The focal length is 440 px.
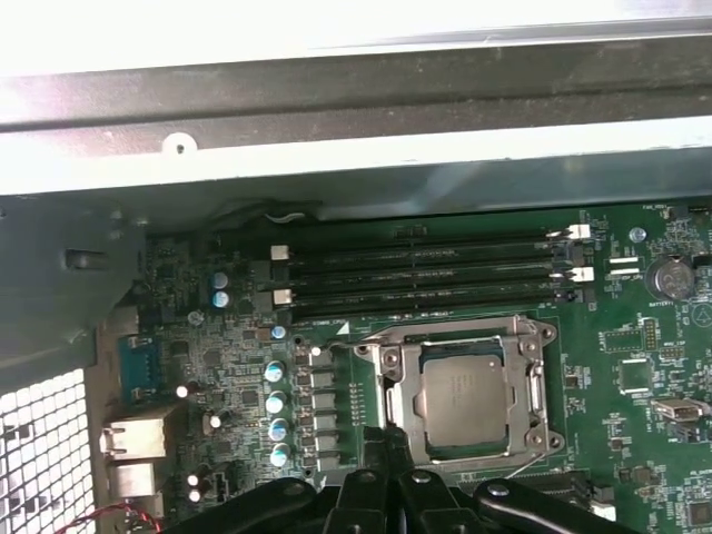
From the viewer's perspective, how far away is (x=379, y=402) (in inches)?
8.38

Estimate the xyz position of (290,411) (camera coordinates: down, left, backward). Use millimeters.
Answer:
(69, 33, -219)

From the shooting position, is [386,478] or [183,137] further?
[386,478]

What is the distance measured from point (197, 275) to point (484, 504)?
0.168 metres

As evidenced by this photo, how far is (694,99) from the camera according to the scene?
7.4cm

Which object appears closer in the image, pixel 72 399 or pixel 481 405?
pixel 72 399

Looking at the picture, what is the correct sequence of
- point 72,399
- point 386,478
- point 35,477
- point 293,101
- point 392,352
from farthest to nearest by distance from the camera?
point 392,352 → point 72,399 → point 35,477 → point 386,478 → point 293,101

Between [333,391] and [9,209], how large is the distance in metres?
0.151

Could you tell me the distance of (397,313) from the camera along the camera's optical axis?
21.9 centimetres

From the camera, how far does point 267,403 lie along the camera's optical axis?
210mm

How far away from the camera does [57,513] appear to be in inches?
6.28

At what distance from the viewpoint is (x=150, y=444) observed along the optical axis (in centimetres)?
18.8

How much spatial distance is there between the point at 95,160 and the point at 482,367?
188 millimetres

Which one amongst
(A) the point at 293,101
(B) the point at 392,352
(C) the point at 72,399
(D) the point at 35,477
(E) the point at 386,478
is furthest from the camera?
(B) the point at 392,352

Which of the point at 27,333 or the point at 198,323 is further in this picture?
the point at 198,323

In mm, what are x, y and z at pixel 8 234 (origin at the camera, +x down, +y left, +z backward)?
(-9, 85, -106)

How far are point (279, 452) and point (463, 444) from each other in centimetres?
8.9

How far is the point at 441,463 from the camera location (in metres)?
0.213

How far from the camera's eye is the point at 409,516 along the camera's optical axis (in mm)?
100

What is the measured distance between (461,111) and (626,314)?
202mm

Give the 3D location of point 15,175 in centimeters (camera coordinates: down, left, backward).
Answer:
(-1.6, 5.5, -7.0)

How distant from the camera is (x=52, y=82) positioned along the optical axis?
2.70 inches

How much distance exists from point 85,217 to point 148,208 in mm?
23
